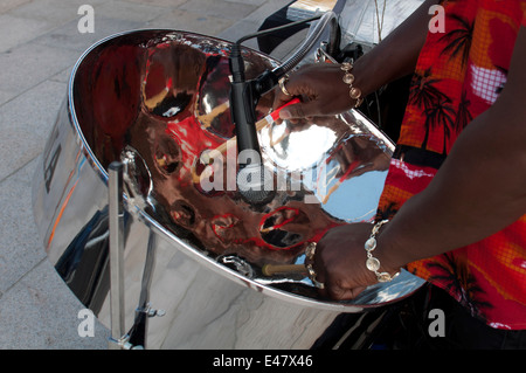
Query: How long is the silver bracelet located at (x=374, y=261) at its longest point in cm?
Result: around 5.7 cm
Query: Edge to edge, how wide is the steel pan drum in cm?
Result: around 54.4 cm
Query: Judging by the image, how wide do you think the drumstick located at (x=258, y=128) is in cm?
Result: around 1.0 cm
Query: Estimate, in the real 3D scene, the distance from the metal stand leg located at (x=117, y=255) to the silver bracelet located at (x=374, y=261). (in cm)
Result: around 27.5 cm
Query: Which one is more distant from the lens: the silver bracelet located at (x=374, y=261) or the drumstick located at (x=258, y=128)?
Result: the drumstick
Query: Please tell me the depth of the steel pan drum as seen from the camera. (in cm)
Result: around 129.6 cm
